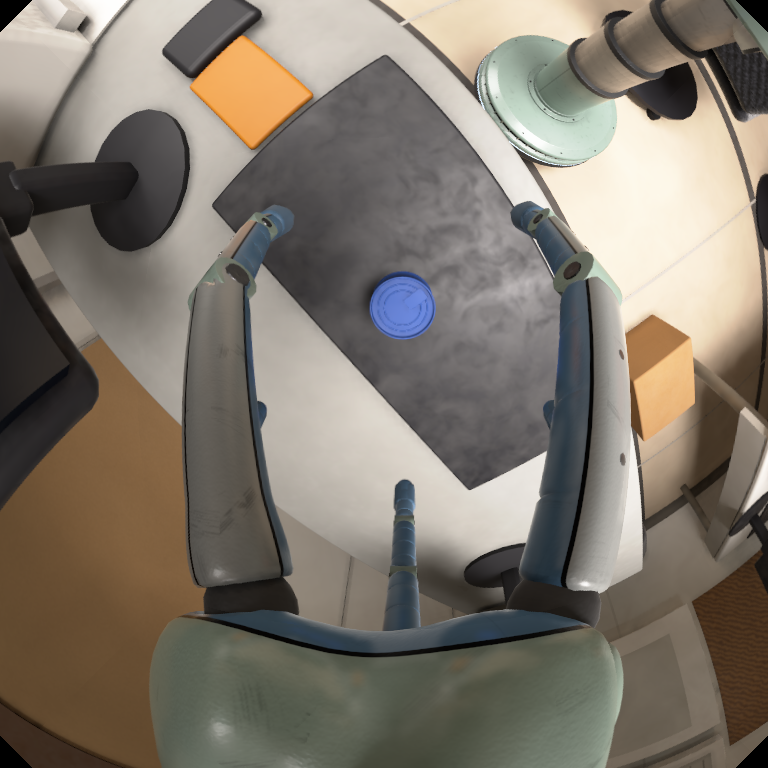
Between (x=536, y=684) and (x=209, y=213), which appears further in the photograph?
(x=209, y=213)

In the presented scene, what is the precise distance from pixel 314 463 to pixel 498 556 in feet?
1.68

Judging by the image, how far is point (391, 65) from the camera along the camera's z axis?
21.5 centimetres

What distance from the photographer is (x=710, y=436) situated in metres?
1.40

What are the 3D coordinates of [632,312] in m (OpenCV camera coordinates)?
(1.103, -0.317, 1.063)

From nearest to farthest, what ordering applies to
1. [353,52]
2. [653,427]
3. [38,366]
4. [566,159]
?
1. [38,366]
2. [353,52]
3. [566,159]
4. [653,427]

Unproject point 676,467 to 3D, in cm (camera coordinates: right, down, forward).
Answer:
(217.0, 61.9, 154.9)

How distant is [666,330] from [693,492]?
201.8cm

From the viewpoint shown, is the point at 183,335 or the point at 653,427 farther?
the point at 653,427

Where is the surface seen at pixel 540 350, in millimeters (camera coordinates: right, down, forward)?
(209, -45, 382)

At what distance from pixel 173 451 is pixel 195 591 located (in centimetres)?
47.1

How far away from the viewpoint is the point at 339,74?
23.2 cm

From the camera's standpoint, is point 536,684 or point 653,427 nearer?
point 536,684

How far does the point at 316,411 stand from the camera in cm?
47.1

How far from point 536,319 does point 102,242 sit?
0.68m

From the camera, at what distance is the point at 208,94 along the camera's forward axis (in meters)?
0.23

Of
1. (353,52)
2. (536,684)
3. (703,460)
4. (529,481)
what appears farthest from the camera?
(703,460)

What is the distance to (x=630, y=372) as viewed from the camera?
96.7 centimetres

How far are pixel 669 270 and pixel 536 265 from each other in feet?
4.32

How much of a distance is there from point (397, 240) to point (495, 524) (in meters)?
0.59

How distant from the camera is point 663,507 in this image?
1.80 meters

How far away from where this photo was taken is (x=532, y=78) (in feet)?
1.59

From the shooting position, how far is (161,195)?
0.29 metres
